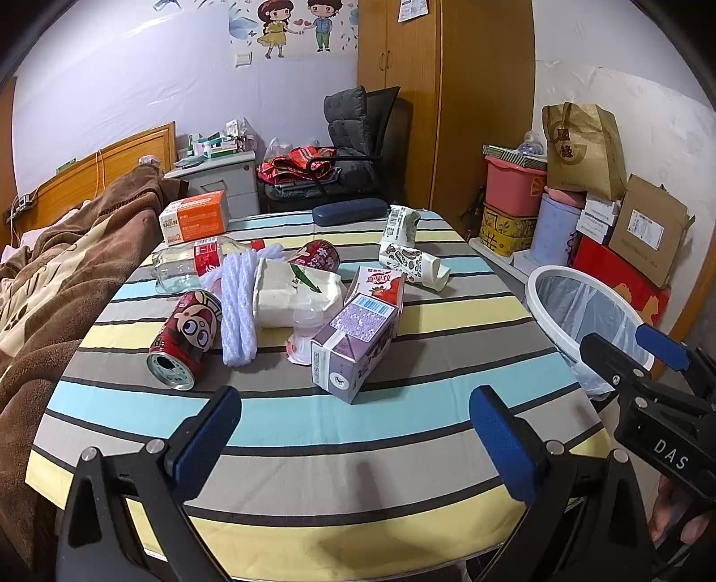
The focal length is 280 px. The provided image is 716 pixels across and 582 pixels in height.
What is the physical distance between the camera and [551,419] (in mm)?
177

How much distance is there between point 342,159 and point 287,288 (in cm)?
78.8

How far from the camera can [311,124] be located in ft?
4.279

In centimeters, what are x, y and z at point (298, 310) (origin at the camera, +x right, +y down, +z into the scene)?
(-4.7, 0.1, 23.3)

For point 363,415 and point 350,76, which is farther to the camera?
point 350,76

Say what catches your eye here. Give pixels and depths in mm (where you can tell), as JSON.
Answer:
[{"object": "orange box", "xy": [195, 222], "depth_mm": 425}, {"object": "red strawberry carton", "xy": [378, 284], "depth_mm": 270}, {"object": "brown blanket", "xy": [54, 287]}, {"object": "white tissue pack", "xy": [293, 293], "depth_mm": 237}, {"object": "clear bottle", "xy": [193, 267]}, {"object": "red cartoon can", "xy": [186, 338], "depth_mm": 192}]

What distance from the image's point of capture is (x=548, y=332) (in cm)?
25.6

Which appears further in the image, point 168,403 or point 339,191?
point 339,191

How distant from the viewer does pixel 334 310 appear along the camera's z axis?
244 mm

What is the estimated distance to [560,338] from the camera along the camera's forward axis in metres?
0.240

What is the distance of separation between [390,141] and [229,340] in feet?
3.833

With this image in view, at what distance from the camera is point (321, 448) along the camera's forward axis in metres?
0.172

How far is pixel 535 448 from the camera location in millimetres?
62

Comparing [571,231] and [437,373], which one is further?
[571,231]

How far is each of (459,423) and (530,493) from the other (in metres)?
0.141

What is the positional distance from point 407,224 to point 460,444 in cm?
27.0

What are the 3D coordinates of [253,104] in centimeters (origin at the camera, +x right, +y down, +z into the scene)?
(-54.1, -110.9, 112.0)

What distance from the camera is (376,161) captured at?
0.916 meters
